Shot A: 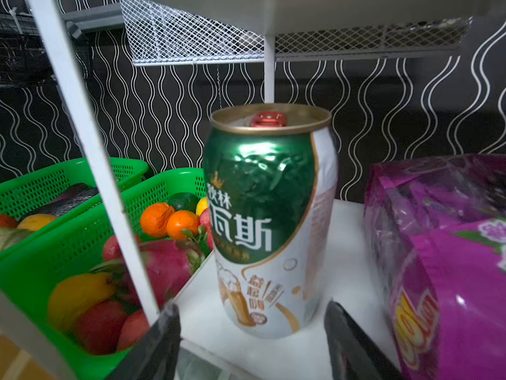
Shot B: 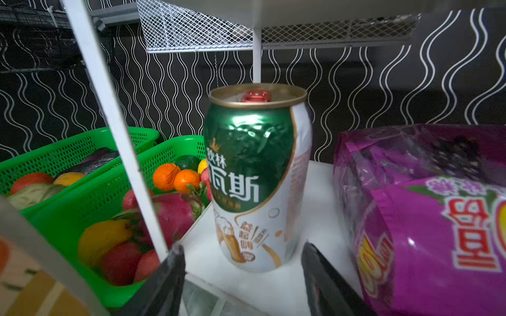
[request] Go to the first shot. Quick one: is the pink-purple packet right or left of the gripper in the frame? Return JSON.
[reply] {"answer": "right"}
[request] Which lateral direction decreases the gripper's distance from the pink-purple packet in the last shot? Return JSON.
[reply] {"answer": "right"}
